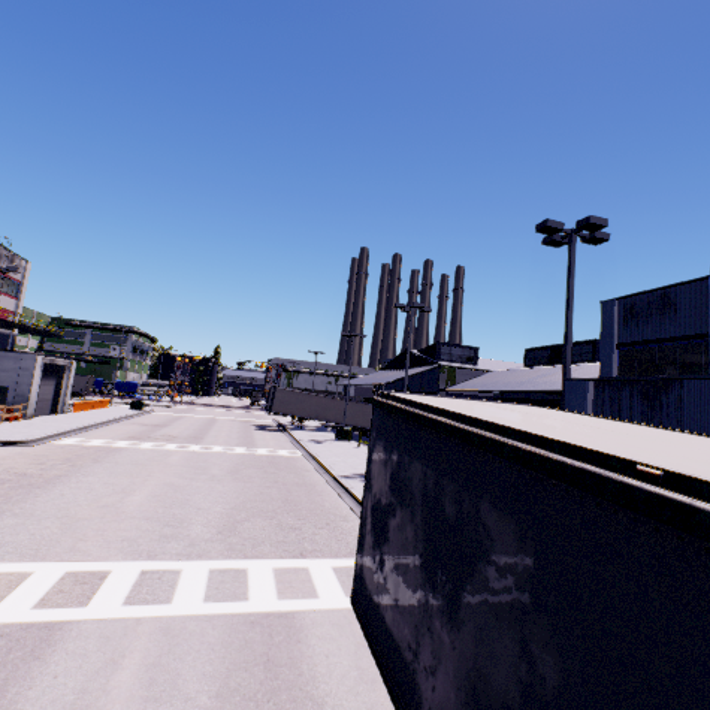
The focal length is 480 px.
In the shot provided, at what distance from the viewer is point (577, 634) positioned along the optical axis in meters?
2.36

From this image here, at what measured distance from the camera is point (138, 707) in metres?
6.59

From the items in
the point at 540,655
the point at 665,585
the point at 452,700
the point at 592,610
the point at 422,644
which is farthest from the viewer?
the point at 422,644

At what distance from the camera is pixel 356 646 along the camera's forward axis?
27.3ft

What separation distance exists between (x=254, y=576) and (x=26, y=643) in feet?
14.0

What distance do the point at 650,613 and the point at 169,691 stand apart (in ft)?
23.4

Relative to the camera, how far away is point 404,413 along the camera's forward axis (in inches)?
209

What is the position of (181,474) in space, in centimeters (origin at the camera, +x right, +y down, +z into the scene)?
(-766, 538, 2279)

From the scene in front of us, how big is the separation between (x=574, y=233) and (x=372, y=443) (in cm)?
1176

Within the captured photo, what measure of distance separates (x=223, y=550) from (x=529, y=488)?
38.0 feet

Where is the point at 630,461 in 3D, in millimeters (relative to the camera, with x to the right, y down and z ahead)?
(1280, 492, 2113)

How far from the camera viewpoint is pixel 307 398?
52632 mm

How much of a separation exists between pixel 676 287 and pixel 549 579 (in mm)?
21724

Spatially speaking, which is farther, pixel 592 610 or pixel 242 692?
pixel 242 692

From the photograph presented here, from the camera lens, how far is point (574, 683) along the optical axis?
2345 mm

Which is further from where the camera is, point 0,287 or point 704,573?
point 0,287

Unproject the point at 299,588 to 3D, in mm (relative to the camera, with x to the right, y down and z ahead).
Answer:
(-1112, 5001, 10659)

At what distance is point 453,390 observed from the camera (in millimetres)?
43804

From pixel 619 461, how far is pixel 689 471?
29 cm

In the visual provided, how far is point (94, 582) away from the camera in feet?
34.2

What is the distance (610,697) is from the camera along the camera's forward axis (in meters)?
2.12

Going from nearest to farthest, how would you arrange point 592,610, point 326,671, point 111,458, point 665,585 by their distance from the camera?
point 665,585 → point 592,610 → point 326,671 → point 111,458

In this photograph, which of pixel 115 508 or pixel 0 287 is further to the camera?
pixel 0 287
